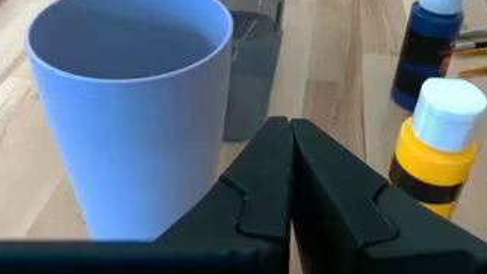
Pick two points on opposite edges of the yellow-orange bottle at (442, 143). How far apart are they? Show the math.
True size ≈ 3.2 cm
Opposite edges: (403, 127), (474, 157)
Size in the image = √((474 - 403)² + (157 - 127)²) = 77 px
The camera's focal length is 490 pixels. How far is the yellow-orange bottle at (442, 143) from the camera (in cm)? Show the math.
Depth = focal length · true size / size in the image = 490 · 3.2 / 77 = 20.4 cm
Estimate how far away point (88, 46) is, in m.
0.212
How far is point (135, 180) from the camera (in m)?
0.183
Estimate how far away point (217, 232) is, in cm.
6.0
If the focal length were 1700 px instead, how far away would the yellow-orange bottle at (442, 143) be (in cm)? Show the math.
Depth = focal length · true size / size in the image = 1700 · 3.2 / 77 = 70.6 cm
